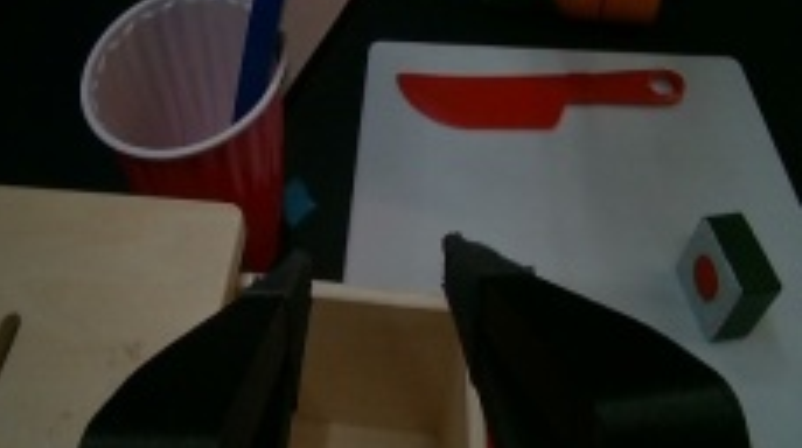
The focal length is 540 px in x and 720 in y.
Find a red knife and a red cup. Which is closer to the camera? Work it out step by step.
Red knife: at (460, 103), depth ~ 36.5 cm
Red cup: at (159, 85), depth ~ 28.6 cm
Depths: 28.6 < 36.5
Closer: red cup
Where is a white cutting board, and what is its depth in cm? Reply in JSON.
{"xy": [604, 204], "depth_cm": 31.7}
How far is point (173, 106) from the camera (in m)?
0.30
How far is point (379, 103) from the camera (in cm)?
36.9
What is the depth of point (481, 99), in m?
0.37
